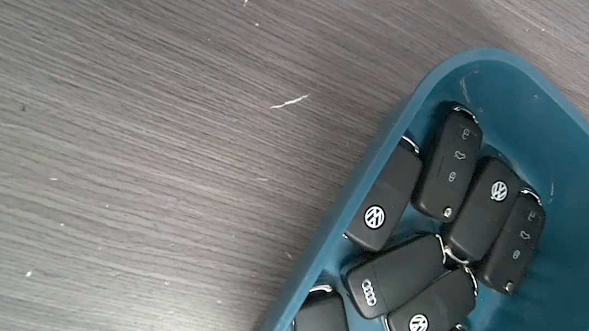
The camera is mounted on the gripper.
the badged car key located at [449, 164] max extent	0.07 m.
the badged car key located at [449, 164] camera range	0.23 m.
